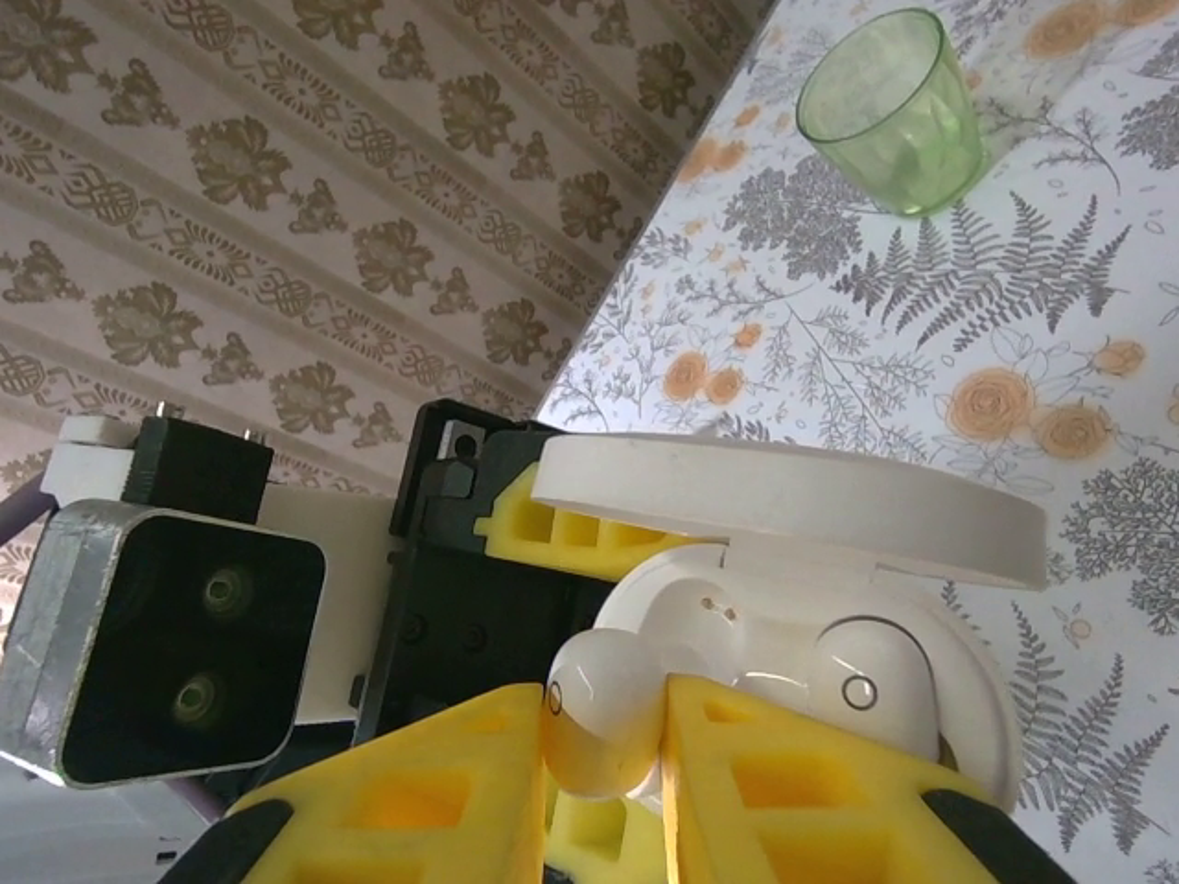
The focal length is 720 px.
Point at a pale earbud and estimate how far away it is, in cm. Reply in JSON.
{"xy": [603, 691], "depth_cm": 8.2}
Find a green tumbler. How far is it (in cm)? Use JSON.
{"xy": [874, 133], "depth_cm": 36.7}
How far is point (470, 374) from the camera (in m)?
0.695
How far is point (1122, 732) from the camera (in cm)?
27.7
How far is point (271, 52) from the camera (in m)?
0.522
